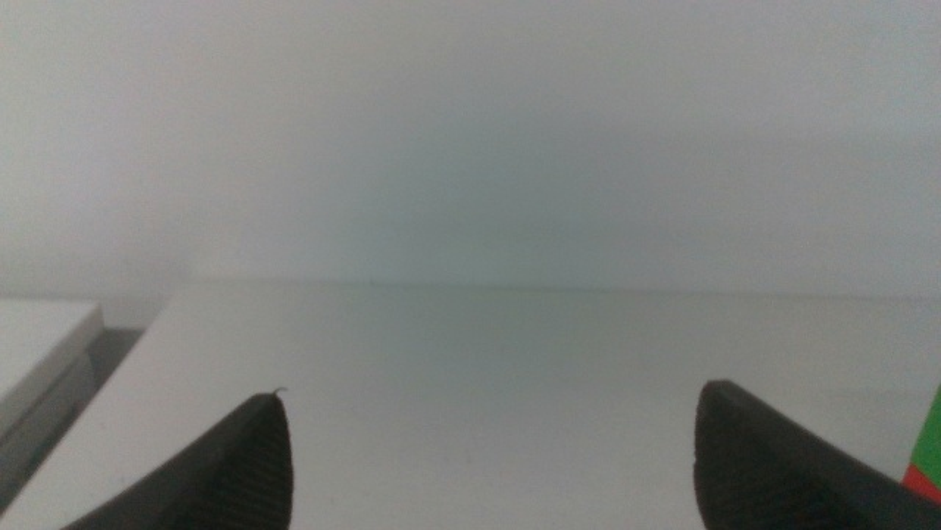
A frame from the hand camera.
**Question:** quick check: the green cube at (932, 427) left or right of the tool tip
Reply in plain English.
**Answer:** Looks like right.

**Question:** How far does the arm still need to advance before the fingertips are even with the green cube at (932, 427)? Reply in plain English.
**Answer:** 18.3 cm from the fingertips.

